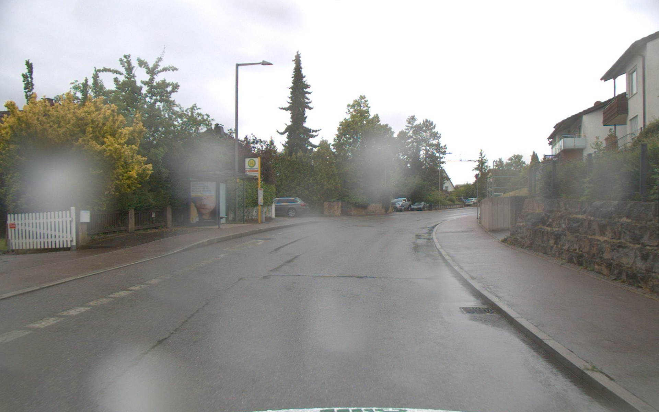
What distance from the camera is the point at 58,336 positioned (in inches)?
238

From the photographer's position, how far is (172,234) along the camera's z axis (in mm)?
19020

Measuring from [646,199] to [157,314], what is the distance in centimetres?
853

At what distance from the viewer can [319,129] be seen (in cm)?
5576

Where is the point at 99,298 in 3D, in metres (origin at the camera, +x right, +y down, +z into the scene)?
(-3.56, 1.38, 8.36)

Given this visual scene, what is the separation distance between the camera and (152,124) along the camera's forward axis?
834 inches

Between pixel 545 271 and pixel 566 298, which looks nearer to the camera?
pixel 566 298

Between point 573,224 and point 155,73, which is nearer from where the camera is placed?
point 573,224

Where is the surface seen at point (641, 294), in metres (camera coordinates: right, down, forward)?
(4.65, 1.33, 8.41)

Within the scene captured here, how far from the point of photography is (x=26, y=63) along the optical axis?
17.3m

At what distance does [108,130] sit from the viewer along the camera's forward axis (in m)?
17.8

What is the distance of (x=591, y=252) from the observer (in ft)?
38.1

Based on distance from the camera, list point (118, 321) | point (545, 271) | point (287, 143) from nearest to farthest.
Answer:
point (118, 321) < point (545, 271) < point (287, 143)

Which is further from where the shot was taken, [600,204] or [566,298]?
[600,204]

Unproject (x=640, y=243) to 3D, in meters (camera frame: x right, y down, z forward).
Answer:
(5.25, 0.67, 9.50)

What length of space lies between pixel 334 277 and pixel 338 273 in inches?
29.8

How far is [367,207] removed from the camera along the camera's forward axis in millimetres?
54840

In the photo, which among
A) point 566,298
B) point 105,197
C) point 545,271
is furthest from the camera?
point 105,197

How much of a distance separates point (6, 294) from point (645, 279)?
9898 mm

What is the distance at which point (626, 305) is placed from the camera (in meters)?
7.65

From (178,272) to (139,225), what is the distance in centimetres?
990

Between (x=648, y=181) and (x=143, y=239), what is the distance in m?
14.1

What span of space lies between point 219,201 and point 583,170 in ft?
50.0
